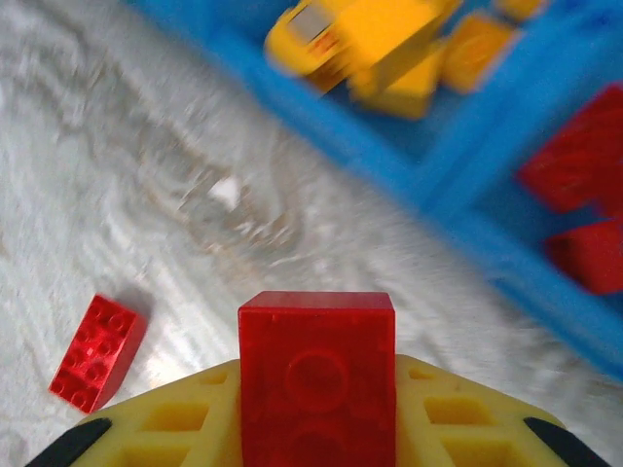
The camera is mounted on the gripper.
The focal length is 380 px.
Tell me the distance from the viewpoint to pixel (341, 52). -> It's roughly 0.203m from the lens.
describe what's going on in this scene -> a yellow gripper with dark tips is holding a red toy brick over a grey, marbled surface. another red brick lies on the surface to the left. at the top right there's a blue divided tray with yellow pieces in one section and red pieces in another.
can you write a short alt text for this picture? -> a yellow gripper holds a red toy brick above a marbled grey surface, near another red brick and a blue tray of yellow and red pieces.
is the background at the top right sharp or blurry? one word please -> blurry
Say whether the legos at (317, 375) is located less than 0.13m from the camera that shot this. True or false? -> True.
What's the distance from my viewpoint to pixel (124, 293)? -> The camera is 0.244m from pixel (124, 293).
